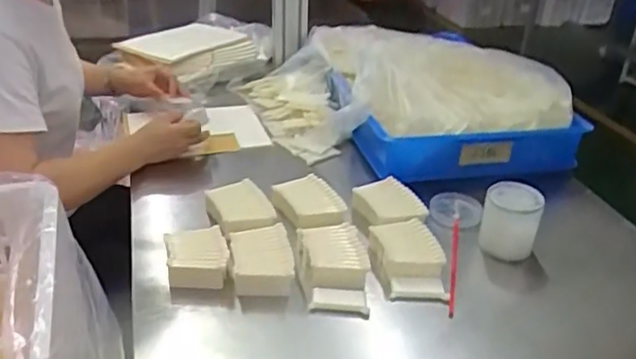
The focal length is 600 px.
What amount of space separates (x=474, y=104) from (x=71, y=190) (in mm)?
718

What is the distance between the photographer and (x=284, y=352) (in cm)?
77.7

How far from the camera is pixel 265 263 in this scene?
0.825m

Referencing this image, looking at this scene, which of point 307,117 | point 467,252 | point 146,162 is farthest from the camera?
point 307,117

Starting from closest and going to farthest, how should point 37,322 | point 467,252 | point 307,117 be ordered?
point 37,322, point 467,252, point 307,117

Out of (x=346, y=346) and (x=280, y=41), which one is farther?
(x=280, y=41)

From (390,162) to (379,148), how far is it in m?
0.037

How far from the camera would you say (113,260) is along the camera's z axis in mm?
1207

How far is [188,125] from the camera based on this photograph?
3.744 ft

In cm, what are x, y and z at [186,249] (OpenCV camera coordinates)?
(-18.3, 9.8, 84.3)

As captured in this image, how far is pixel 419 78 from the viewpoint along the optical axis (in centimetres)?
113.6

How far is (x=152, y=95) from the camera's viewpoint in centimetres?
139.1

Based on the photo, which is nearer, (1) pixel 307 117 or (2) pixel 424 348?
(2) pixel 424 348

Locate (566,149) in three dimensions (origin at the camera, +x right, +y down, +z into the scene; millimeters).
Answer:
(460, -55, 1118)

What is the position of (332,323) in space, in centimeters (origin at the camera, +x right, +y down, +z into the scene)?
(1.9, 18.9, 79.1)

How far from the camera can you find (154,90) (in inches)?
54.07

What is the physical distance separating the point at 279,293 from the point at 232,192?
0.778ft

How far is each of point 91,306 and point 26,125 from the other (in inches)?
13.71

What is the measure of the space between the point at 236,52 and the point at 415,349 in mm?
1104

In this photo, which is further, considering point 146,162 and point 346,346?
point 146,162

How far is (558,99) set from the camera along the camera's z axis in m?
1.135

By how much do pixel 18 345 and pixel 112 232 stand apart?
0.911 m

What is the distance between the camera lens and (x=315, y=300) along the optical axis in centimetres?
80.5
